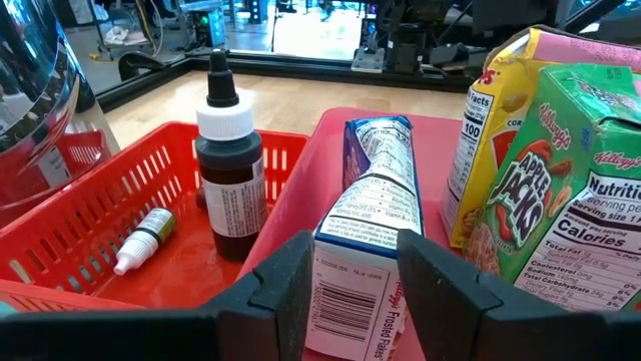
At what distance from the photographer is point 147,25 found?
11.964 feet

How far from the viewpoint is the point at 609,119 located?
0.094m

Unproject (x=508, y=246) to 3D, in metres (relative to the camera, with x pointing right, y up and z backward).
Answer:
(0.081, -0.027, -0.141)

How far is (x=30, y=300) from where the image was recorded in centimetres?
11.8

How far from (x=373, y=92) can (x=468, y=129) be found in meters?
0.325

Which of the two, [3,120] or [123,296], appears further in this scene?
[123,296]

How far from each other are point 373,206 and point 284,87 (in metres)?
0.413

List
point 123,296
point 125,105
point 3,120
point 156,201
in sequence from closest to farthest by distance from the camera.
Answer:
1. point 3,120
2. point 123,296
3. point 156,201
4. point 125,105

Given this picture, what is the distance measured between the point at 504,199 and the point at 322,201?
11.5 cm

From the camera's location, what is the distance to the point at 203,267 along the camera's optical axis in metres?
0.198

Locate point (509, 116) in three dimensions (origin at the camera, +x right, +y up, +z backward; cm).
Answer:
(9.6, 3.4, -16.6)

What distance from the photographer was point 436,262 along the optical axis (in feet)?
0.260

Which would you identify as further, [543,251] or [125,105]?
[125,105]

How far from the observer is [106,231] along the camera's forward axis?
0.608ft

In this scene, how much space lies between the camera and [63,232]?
161 mm

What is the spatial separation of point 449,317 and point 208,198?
0.459 feet

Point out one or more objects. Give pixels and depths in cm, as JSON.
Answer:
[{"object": "dark bottle", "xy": [230, 171], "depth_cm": 16.0}, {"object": "yellow box", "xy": [490, 130], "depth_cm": 17.2}, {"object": "red tray", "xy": [90, 221], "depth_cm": 17.5}, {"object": "tiny dropper bottle", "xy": [140, 239], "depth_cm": 19.1}, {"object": "green box", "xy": [571, 191], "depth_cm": 10.4}]

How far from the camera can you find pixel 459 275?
0.072 metres
